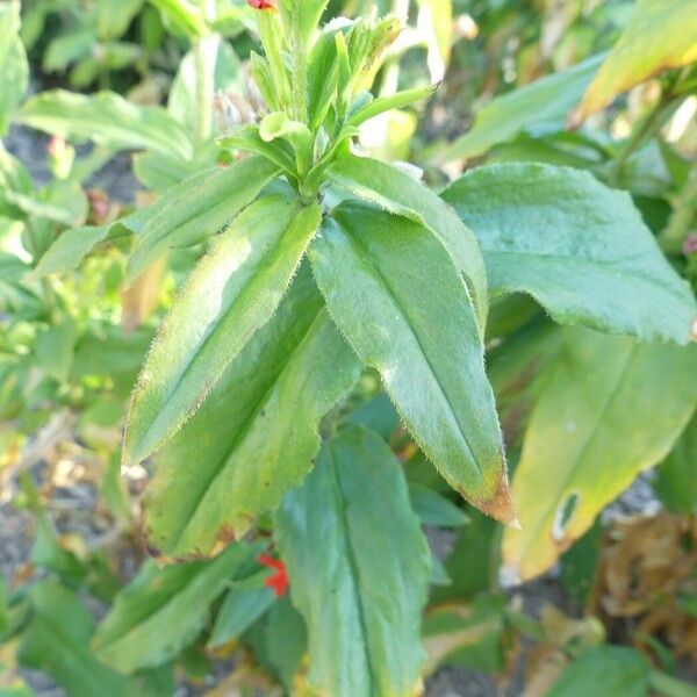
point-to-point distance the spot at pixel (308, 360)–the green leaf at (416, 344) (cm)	5.7
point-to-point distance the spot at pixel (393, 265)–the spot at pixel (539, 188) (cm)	8.2
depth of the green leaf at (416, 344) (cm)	36.2
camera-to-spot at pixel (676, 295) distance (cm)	42.7
